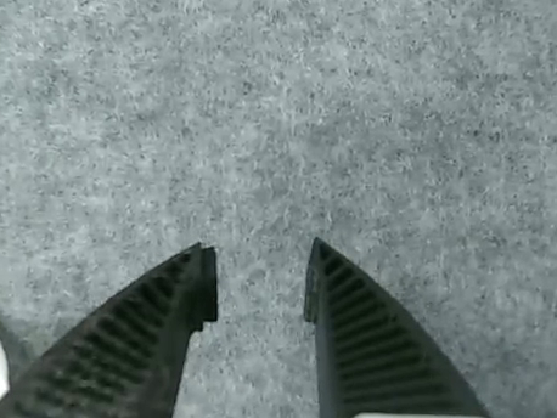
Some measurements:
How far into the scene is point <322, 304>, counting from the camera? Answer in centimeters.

It's about 11.5 cm away.

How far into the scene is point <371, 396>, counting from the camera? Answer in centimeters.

It's about 8.9 cm away.

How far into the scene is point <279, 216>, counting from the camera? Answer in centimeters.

It's about 17.1 cm away.

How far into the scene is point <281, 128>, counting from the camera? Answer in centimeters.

It's about 17.4 cm away.

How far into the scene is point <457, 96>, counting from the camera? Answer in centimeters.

It's about 17.9 cm away.

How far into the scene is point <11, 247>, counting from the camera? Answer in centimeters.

It's about 16.5 cm away.

